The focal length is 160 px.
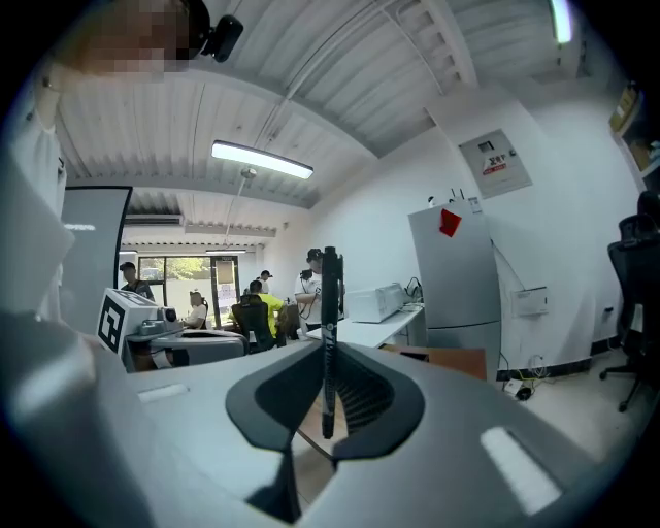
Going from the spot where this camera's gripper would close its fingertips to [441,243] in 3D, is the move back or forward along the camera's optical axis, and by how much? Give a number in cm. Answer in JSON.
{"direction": "forward", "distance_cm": 80.4}

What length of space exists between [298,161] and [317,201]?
997 mm

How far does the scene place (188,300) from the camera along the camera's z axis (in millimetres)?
3655

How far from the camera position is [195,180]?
1.757m

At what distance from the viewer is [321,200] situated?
9.361ft

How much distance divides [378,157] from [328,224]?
4.428ft

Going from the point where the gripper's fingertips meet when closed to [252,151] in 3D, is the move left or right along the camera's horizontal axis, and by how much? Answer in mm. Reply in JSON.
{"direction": "left", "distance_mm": 796}

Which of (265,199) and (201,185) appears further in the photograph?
(265,199)

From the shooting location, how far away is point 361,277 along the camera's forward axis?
218.2 cm

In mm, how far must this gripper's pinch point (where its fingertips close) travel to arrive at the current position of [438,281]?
1092

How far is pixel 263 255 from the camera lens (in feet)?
17.146

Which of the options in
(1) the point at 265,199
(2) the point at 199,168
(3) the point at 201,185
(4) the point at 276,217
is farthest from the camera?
(4) the point at 276,217

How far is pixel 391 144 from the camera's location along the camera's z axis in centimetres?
175.2

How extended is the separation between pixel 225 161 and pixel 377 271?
2.583 metres

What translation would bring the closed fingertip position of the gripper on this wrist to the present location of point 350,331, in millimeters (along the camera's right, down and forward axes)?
(135, 405, 896)

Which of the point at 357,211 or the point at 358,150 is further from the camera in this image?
the point at 357,211

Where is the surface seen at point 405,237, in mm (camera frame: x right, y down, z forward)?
(870, -307, 1705)

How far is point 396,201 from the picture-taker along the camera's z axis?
1764 millimetres

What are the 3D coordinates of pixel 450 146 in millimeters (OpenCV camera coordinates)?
(1293, -1275, 1205)

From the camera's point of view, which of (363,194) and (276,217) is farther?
(276,217)

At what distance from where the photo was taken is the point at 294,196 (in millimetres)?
2906

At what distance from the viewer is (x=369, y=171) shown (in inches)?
80.25

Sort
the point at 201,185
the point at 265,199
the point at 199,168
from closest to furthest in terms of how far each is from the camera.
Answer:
the point at 199,168 < the point at 201,185 < the point at 265,199

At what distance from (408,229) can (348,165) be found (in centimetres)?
144.1

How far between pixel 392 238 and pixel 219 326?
561.9 cm

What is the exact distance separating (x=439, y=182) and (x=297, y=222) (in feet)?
9.483

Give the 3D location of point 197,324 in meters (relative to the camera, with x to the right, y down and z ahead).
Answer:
(-2.463, 1.113, 2.240)
